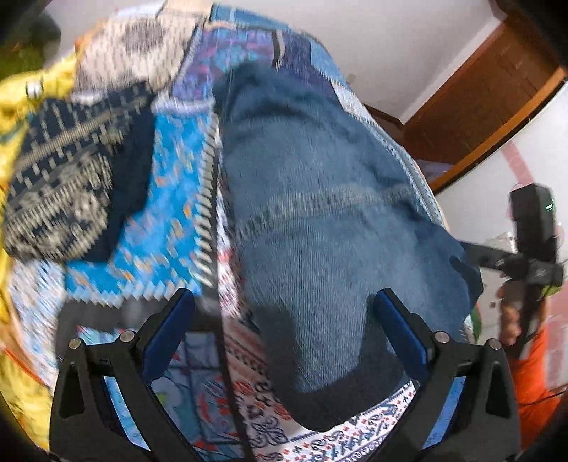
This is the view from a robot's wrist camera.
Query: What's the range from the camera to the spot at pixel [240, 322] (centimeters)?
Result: I'd say 15.1 cm.
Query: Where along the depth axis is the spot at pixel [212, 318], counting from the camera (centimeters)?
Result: 14.9 cm from the camera.
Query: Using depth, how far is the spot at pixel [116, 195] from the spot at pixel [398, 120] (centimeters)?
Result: It's about 250.5 cm.
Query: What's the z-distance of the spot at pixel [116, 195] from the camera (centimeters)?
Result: Roughly 16.9 cm from the viewpoint.
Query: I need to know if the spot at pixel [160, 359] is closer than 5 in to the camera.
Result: yes
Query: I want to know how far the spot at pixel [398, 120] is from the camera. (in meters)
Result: 1.897 m or so.
